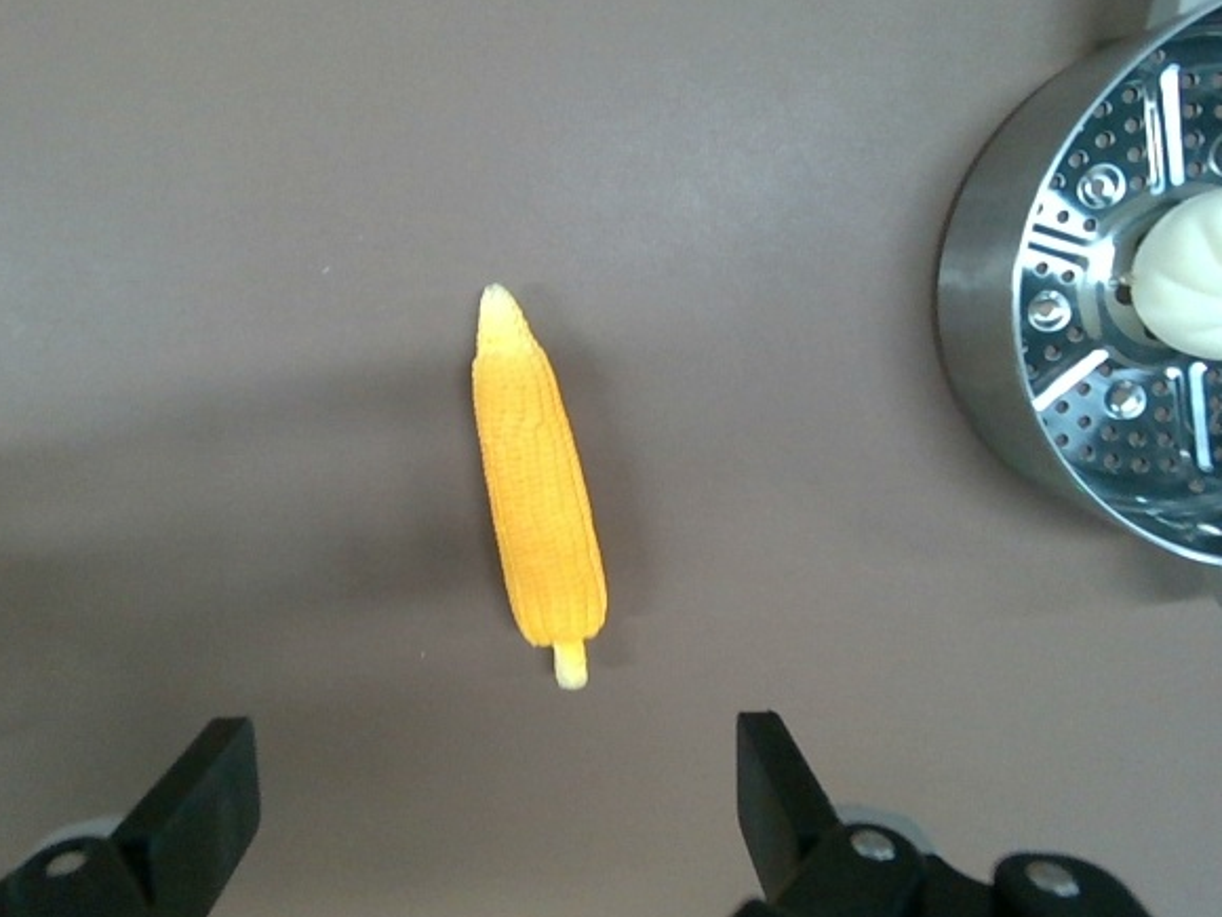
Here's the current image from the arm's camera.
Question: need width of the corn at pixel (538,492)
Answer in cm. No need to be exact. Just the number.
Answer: 5

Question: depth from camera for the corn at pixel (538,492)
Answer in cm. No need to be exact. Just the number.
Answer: 39

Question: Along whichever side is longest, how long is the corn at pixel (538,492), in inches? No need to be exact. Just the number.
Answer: 8

